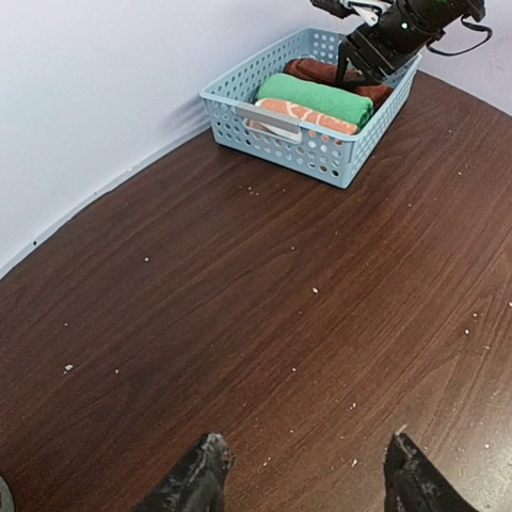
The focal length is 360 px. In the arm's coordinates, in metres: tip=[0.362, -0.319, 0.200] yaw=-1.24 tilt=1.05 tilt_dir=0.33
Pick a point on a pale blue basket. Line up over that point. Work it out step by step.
Pale blue basket: at (326, 155)
Going straight down, the gripper lands at: (303, 478)
Error right in the image ~ 0.026 m
Error up in the image ~ 0.306 m
Image right, in the arm's axes = (cos(yaw), sin(yaw)) = (cos(-1.24), sin(-1.24)) = (0.325, -0.946)
Image up, in the arm's axes = (-sin(yaw), cos(yaw)) = (0.946, 0.325)
Move = error right * image right + error up * image up = 0.026 * (0.325, -0.946) + 0.306 * (0.946, 0.325) = (0.298, 0.075) m
Goal = tip + move = (0.362, -0.319) + (0.298, 0.075) = (0.660, -0.244) m
Distance to move = sqrt(0.298**2 + 0.075**2) = 0.307 m
Lined up to begin with (within 0.02 m)? 0.307 >= 0.02, so no
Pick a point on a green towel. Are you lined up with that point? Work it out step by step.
Green towel: at (350, 107)
Going straight down, the gripper lands at: (303, 478)
Error right in the image ~ 0.055 m
Error up in the image ~ 0.367 m
Image right, in the arm's axes = (cos(yaw), sin(yaw)) = (cos(-1.24), sin(-1.24)) = (0.325, -0.946)
Image up, in the arm's axes = (-sin(yaw), cos(yaw)) = (0.946, 0.325)
Move = error right * image right + error up * image up = 0.055 * (0.325, -0.946) + 0.367 * (0.946, 0.325) = (0.365, 0.067) m
Goal = tip + move = (0.362, -0.319) + (0.365, 0.067) = (0.727, -0.252) m
Distance to move = sqrt(0.365**2 + 0.067**2) = 0.371 m
Lined up (within 0.02 m)? 0.371 >= 0.02, so no
